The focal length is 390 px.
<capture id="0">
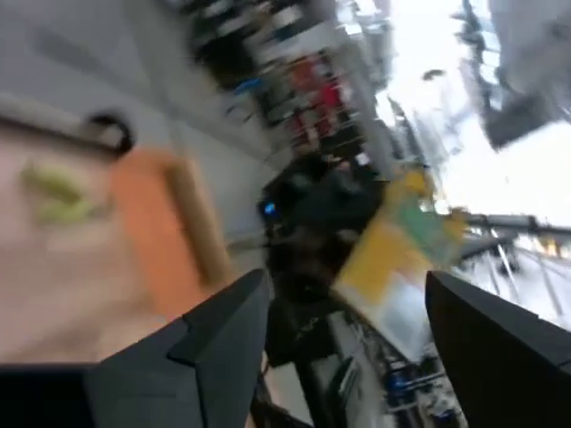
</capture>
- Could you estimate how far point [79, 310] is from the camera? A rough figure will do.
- 0.4 m
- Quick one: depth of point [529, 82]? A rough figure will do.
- 3.5 m
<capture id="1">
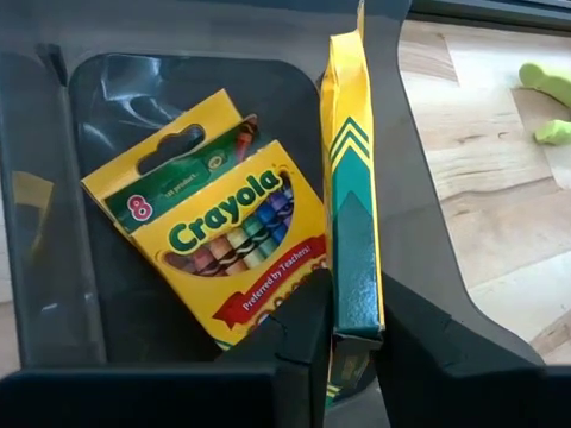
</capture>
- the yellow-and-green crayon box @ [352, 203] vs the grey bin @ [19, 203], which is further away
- the grey bin
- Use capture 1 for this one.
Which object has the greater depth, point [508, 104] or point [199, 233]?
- point [508, 104]
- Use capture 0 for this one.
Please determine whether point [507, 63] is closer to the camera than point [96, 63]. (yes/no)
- no
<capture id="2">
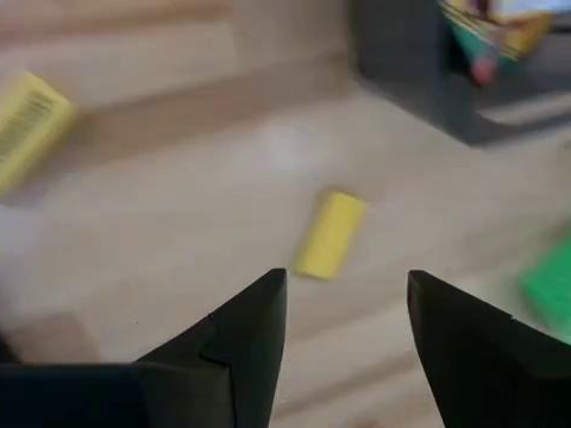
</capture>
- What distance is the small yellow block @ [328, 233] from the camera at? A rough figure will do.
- 0.2 m
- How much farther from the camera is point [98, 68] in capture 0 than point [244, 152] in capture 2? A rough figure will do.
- 1.9 m
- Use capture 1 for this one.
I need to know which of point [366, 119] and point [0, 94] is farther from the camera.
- point [0, 94]
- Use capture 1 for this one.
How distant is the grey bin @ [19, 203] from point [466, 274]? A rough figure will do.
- 0.2 m
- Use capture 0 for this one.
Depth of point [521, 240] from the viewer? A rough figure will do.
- 3.8 m
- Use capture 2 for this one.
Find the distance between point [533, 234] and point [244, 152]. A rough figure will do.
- 0.2 m
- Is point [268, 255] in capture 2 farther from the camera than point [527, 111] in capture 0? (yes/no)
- no
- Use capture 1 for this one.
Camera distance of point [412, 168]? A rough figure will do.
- 0.2 m
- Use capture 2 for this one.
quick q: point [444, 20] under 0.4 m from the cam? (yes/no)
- yes
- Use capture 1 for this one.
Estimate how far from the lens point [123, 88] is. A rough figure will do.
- 0.2 m
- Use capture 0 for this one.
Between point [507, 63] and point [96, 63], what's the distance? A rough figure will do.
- 3.5 m
